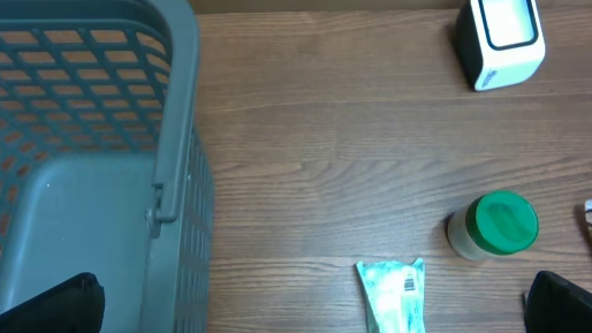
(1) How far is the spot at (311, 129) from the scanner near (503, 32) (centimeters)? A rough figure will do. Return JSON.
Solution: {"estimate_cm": 28}
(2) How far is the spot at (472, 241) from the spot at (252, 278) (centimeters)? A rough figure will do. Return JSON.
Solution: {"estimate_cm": 25}
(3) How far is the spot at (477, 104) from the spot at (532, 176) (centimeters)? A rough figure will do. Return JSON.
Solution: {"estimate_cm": 12}
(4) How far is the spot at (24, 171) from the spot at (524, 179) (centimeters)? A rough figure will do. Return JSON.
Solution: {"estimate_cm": 64}
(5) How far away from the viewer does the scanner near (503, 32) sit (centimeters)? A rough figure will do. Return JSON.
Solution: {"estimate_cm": 48}
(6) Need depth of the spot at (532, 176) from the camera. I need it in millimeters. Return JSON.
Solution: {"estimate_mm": 487}
